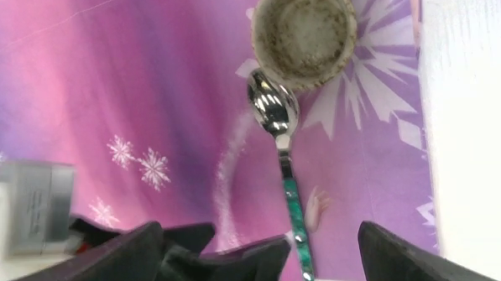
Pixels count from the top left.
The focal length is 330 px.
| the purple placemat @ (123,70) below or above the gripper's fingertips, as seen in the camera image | above |
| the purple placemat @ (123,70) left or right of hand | left |
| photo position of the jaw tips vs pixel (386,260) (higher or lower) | higher |
